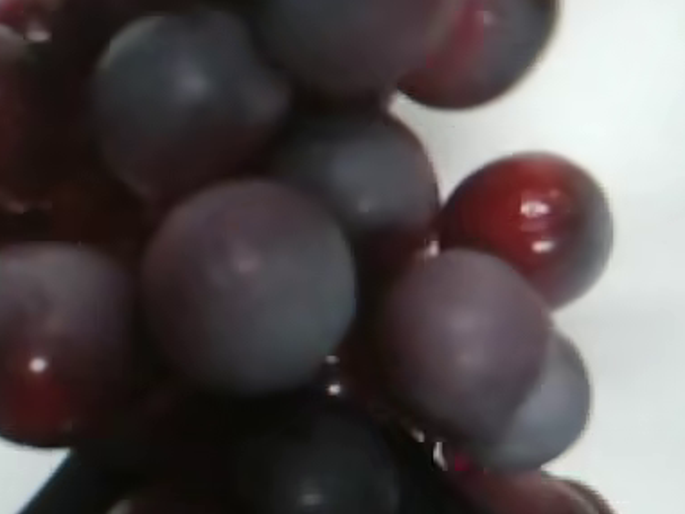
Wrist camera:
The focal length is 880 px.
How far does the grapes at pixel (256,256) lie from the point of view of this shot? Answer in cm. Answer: 7.8 cm
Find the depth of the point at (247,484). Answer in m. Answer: 0.087 m
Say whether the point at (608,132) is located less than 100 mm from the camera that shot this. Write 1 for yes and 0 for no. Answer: 0
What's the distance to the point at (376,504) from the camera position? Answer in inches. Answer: 3.5 in
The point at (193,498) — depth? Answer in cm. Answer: 8.7 cm
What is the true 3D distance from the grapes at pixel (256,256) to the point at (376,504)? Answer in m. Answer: 0.030 m
